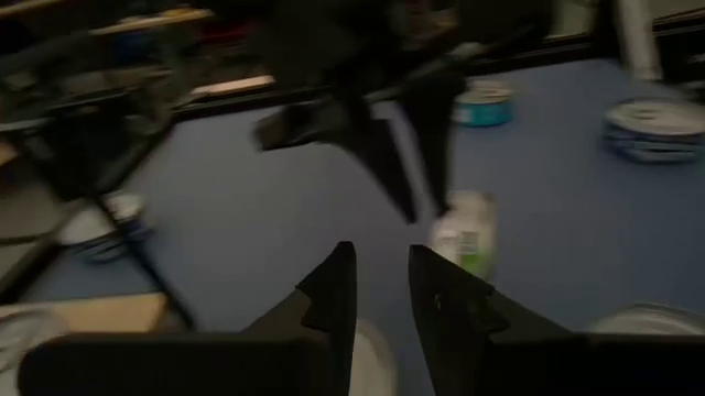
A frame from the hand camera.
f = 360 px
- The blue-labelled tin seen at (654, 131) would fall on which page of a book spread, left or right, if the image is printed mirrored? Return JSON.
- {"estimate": "left"}
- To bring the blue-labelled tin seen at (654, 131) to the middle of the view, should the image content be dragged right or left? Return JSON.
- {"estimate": "left"}
